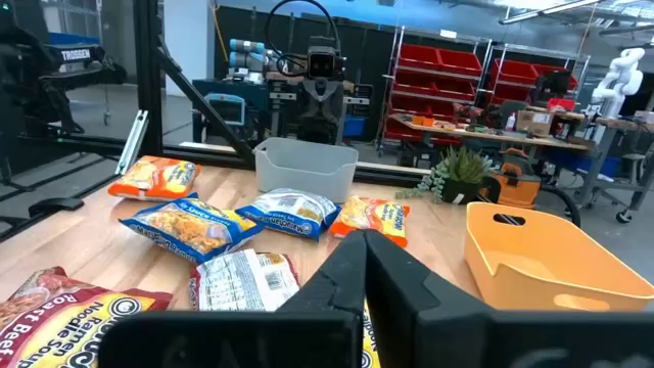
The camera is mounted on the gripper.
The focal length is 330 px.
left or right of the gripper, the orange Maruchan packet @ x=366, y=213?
right
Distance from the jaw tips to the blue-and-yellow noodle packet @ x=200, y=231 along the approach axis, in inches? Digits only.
9.6
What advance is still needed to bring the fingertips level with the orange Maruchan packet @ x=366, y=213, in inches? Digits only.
14.6
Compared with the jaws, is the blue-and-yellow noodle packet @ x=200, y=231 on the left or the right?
left
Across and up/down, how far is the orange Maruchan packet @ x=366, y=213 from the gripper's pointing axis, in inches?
1.9 to the right and 6.5 down
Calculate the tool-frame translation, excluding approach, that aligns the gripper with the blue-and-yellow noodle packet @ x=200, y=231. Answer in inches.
6.3 to the left and 5.1 down
